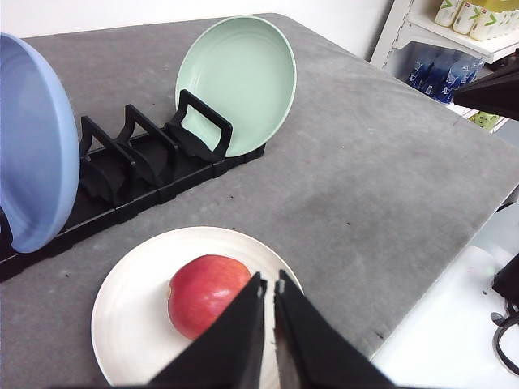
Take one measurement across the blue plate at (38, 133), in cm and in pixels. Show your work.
Physical size ≈ 16.7 cm
Edges: (39, 54), (39, 248)
Size in pixels = 248 - 54 = 194 px
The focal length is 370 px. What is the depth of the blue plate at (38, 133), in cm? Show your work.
Depth = focal length × physical size / size in pixels = 370 × 16.7 / 194 = 31.9 cm
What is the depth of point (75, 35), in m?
0.738
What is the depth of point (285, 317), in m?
0.094
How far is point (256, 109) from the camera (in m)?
0.534
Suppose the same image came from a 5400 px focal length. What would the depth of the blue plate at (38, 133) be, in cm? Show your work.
Depth = focal length × physical size / size in pixels = 5400 × 16.7 / 194 = 464.8 cm
